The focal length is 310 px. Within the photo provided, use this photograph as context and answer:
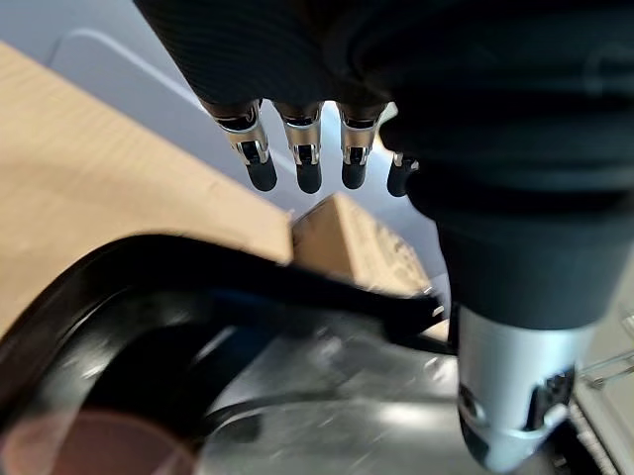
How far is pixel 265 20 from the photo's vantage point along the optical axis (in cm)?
6.1

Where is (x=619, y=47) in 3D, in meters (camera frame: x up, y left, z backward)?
(0.027, -0.038, -0.039)

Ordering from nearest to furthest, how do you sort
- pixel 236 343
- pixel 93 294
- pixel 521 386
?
pixel 521 386
pixel 93 294
pixel 236 343

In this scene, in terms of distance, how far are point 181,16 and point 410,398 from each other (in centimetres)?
14.8

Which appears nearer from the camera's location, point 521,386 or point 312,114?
point 521,386

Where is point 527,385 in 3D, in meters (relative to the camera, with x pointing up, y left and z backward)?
(-0.026, -0.041, -0.063)

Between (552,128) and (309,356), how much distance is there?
0.110m

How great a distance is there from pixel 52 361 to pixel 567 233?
0.120 meters

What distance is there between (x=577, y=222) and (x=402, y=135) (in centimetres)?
3.2

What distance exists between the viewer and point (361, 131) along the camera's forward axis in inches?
5.67

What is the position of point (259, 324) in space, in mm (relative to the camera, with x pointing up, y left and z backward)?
(-28, 26, -124)

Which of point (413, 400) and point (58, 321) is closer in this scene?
point (58, 321)

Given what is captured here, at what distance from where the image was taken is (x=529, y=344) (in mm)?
59

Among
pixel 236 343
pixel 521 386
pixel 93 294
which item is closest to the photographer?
pixel 521 386

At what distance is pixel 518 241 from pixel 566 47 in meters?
0.027

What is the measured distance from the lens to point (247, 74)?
0.076 metres

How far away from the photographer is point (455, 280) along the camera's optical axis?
2.60 inches

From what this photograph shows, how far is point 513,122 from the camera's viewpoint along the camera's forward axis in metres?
0.046

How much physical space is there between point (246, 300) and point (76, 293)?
0.179 ft

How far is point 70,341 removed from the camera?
0.288ft

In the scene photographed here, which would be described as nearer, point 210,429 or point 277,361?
point 210,429

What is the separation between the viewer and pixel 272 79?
0.076m

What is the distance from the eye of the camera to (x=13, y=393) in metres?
0.074
